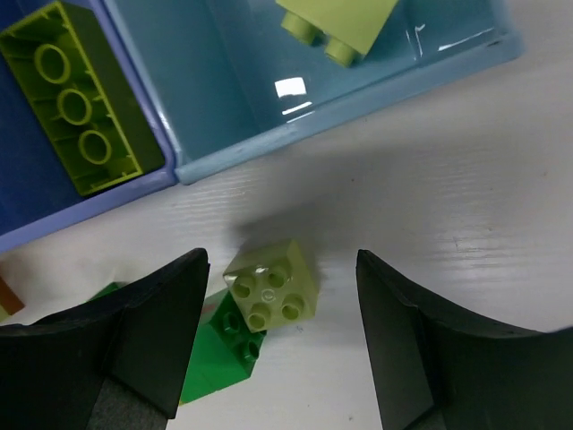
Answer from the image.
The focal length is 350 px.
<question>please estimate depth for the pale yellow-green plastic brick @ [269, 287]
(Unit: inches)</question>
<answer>5.8 inches</answer>
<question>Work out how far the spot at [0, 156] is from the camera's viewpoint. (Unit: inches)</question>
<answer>4.6 inches</answer>
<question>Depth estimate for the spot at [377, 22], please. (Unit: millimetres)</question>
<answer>100 millimetres</answer>
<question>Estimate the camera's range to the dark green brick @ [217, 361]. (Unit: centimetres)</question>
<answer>15.0 centimetres</answer>
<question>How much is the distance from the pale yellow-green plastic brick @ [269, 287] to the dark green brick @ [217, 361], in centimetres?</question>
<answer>4.0 centimetres</answer>
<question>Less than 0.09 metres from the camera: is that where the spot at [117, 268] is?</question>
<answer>No</answer>
